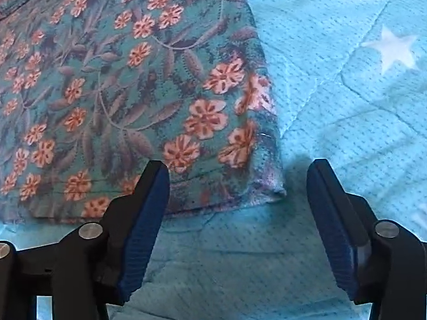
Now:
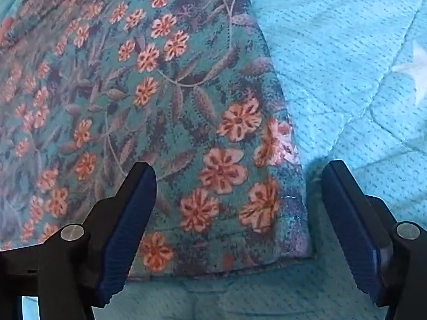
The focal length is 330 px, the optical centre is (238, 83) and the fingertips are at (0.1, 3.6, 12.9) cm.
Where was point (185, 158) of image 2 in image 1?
[172, 108]
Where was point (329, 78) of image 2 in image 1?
[306, 48]
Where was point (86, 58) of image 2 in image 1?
[83, 27]
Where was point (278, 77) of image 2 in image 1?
[261, 44]
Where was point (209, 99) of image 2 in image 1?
[198, 59]
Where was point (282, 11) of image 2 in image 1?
out of view
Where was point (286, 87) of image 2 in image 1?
[267, 53]
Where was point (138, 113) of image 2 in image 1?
[131, 72]
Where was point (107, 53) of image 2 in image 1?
[104, 22]
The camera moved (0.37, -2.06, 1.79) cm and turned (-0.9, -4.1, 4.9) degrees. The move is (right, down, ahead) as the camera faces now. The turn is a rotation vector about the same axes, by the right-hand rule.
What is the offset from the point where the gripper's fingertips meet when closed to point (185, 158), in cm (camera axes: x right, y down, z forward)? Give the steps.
In image 1: (172, 108)
Lens distortion: small
With the camera's turn undone = (172, 108) rotated by (0.9, 4.1, -4.9) degrees = (198, 107)
Shift in y = 107 − 158 = -51 px
Pixels from centre = 107 − 83 = 24 px
Depth = (focal length × move down − pixels from centre × move ahead) ÷ shift = (330 × (-2.06) − 24 × 1.79) ÷ (-51) = (-679.8 − 42.96) ÷ (-51) = -722.76 ÷ (-51) = 14.2 cm
Right of the camera = (x − centre x) × depth ÷ focal length = (185 − 238) × 14.2 ÷ 330 = -2.3 cm
Down from the camera = (y − centre y) × depth ÷ focal length = (158 − 83) × 14.2 ÷ 330 = 3.2 cm
Offset = (right, down, depth) − fingertips = (-2.3, 3.2, 14.2) − (0.1, 3.6, 12.9) = (-2.4, -0.4, 1.3) cm
Between the fingers? maybe
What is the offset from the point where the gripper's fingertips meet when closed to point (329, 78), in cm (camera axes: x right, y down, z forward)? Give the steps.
In image 1: (306, 48)
Lens distortion: small
With the camera's turn undone = (306, 48) rotated by (0.9, 4.1, -4.9) degrees = (328, 35)
Shift in y = 35 − 78 = -43 px
Pixels from centre = 35 − 83 = -48 px
Depth = (focal length × move down − pixels from centre × move ahead) ÷ shift = (330 × (-2.06) − (-48) × 1.79) ÷ (-43) = (-679.8 − (-85.92)) ÷ (-43) = -593.88 ÷ (-43) = 13.8 cm
Right of the camera = (x − centre x) × depth ÷ focal length = (329 − 238) × 13.8 ÷ 330 = 3.8 cm
Down from the camera = (y − centre y) × depth ÷ focal length = (78 − 83) × 13.8 ÷ 330 = -0.2 cm
Offset = (right, down, depth) − fingertips = (3.8, -0.2, 13.8) − (0.1, 3.6, 12.9) = (3.7, -3.8, 0.9) cm
Between the fingers? no
